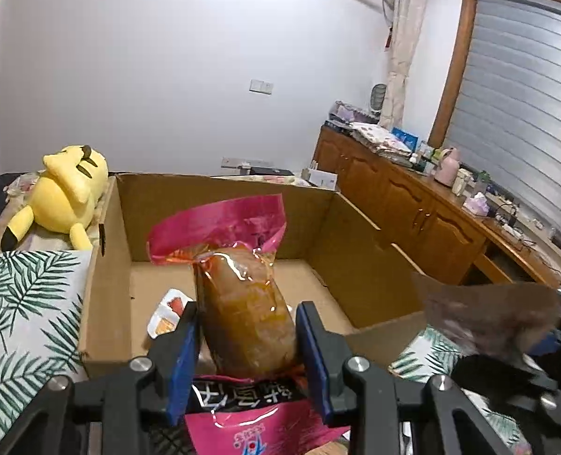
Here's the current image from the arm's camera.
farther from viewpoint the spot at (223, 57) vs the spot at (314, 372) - the spot at (223, 57)
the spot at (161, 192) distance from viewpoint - 0.316 m
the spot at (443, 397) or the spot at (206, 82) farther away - the spot at (206, 82)
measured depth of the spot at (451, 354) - 0.356 m
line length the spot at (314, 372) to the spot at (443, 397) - 0.042 m
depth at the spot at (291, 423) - 0.089 m
